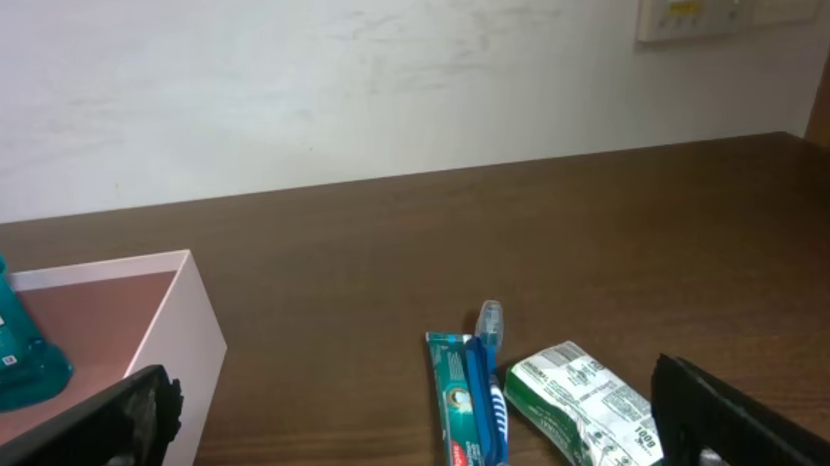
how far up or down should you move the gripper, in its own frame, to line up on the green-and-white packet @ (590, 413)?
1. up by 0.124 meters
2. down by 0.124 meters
2.
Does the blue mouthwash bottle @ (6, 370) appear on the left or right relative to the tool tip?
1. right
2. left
2.
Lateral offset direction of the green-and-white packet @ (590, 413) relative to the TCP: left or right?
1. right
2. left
1.
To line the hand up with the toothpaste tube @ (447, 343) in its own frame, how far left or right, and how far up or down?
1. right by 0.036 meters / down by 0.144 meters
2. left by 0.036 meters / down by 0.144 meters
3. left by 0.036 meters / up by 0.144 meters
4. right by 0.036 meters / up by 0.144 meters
1.
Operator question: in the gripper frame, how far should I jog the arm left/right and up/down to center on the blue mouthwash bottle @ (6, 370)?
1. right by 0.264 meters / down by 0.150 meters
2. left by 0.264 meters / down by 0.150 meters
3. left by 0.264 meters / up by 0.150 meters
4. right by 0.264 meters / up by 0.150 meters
2.
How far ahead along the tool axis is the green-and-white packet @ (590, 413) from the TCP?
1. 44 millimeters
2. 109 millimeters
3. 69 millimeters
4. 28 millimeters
2.
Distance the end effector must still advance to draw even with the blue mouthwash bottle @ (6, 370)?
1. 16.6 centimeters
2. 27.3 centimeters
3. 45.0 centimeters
1.
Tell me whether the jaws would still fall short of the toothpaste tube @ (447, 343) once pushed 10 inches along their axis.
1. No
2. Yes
1.
